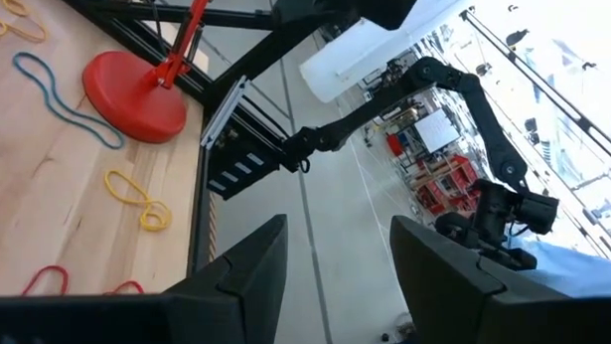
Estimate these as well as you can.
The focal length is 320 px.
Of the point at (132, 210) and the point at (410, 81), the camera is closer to the point at (132, 210).
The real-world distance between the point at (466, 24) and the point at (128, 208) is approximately 4898 mm.
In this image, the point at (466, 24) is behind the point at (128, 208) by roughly 3807 mm.
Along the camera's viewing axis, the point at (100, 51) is 477 mm out.
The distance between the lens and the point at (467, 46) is 4208 mm.
